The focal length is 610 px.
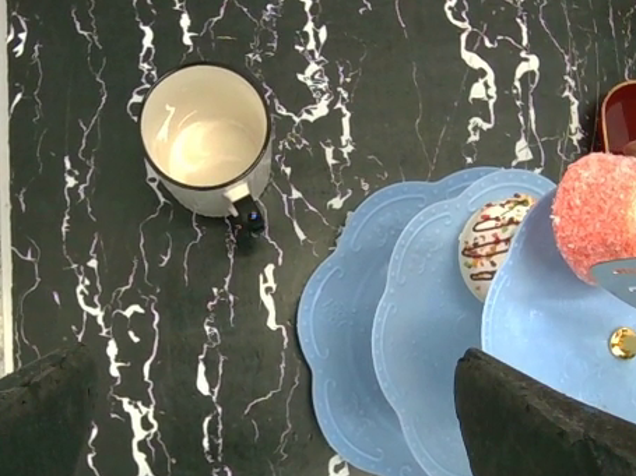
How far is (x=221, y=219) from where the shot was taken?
1.595 feet

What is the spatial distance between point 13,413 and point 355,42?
0.472 m

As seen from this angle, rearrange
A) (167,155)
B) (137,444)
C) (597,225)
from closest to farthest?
(597,225) < (167,155) < (137,444)

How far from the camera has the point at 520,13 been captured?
535mm

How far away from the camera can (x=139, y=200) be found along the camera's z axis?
1.593 ft

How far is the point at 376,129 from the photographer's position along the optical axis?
0.508m

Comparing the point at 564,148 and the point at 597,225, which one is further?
the point at 564,148

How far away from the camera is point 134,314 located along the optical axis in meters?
0.468

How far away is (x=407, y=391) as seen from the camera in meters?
0.332

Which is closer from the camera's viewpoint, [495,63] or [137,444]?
[137,444]

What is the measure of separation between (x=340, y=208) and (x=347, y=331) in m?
0.099

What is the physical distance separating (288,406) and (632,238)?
0.297 m

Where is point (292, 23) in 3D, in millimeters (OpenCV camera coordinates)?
(-22, -180, 522)

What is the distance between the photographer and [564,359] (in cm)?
27.0

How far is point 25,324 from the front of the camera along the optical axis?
461 mm

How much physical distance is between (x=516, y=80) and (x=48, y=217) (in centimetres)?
40.2

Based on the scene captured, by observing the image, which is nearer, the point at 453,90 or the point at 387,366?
the point at 387,366

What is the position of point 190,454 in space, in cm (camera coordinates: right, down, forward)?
(-9.8, 16.7, 45.1)

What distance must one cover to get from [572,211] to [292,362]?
27.1cm

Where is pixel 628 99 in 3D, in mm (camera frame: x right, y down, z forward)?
(256, -113, 522)

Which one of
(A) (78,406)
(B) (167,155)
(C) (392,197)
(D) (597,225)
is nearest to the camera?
(A) (78,406)

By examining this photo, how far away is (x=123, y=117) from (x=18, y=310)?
178 millimetres

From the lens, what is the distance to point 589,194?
250mm
